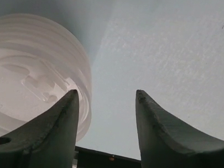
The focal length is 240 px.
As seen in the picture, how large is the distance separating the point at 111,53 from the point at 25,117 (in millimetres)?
81

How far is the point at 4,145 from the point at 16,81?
0.094m

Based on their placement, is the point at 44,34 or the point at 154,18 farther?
the point at 154,18

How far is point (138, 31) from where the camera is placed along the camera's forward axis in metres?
0.174

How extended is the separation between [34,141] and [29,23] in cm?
9.4

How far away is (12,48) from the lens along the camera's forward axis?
0.133m

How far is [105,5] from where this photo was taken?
0.161m

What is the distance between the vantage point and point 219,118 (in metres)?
0.234

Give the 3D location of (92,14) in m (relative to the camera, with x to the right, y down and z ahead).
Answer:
(-0.014, -0.050, 0.165)

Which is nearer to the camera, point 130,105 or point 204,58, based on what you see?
point 204,58

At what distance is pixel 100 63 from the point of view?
193mm

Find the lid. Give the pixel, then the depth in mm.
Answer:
[17,82], 154 mm

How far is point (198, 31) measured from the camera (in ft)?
0.570

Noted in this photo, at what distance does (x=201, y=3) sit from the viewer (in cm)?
16.0

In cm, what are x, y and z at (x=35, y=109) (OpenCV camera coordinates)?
(-5.5, 1.8, 17.1)

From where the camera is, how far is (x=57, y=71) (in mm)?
146

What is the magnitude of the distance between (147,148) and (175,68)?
11.1 centimetres

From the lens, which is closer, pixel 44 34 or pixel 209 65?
pixel 44 34
